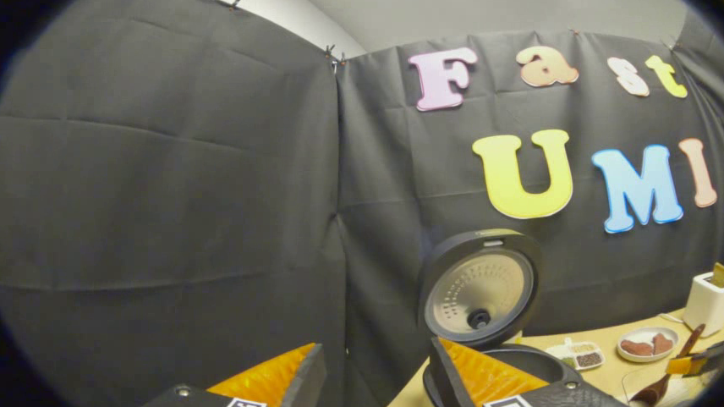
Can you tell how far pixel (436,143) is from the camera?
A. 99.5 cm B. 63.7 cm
A. 99.5 cm
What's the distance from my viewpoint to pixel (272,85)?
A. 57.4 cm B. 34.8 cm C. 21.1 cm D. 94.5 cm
D. 94.5 cm
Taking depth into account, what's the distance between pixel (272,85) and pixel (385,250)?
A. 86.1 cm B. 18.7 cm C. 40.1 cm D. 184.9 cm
A. 86.1 cm
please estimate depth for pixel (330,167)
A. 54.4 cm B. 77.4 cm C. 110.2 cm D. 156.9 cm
C. 110.2 cm
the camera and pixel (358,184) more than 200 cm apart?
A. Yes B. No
B. No
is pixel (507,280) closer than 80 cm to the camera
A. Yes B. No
A. Yes
